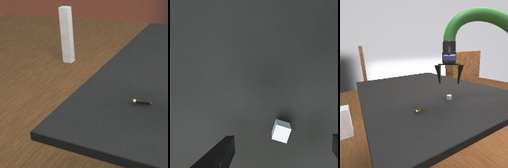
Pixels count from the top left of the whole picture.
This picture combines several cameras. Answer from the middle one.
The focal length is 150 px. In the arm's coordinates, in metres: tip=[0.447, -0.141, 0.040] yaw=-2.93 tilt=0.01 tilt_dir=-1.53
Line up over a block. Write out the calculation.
Block: pixel (281, 131)
Going straight down, the gripper lands at: (278, 108)
Offset right in the image ≈ 0.003 m
Offset up in the image ≈ -0.026 m
Image right, in the arm's axes = (cos(yaw), sin(yaw)) = (cos(-2.93), sin(-2.93)) = (-0.978, -0.210)
Image up, in the arm's axes = (-sin(yaw), cos(yaw)) = (0.210, -0.978)
Move = offset right * image right + offset up * image up = 0.003 * (-0.978, -0.210) + (-0.026) * (0.210, -0.978) = (-0.008, 0.025) m
Goal = tip + move = (0.447, -0.141) + (-0.008, 0.025) = (0.439, -0.116) m
Distance to move = sqrt((-0.008)^2 + 0.025^2) = 0.026 m
Lined up to begin with (within 0.02 m)? 0.026 >= 0.02, so no
